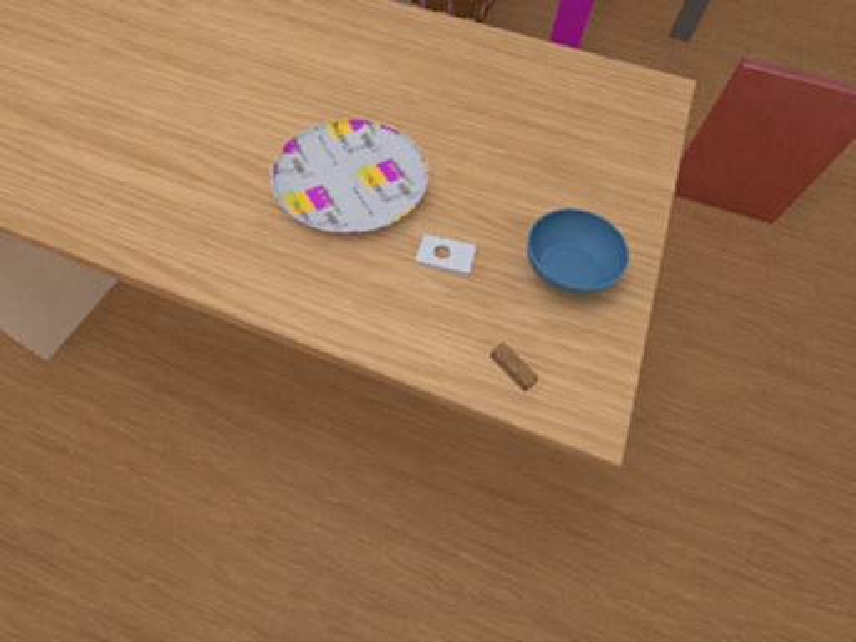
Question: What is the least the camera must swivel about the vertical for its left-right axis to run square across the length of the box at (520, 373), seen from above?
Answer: approximately 45°

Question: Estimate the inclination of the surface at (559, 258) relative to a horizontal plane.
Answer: approximately 0°

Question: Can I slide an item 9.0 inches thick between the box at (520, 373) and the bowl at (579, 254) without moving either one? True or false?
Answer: false

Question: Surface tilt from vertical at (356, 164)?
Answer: approximately 90°

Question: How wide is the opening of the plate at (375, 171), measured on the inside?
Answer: approximately 9.3 inches

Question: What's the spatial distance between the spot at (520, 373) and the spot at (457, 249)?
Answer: approximately 8.2 inches

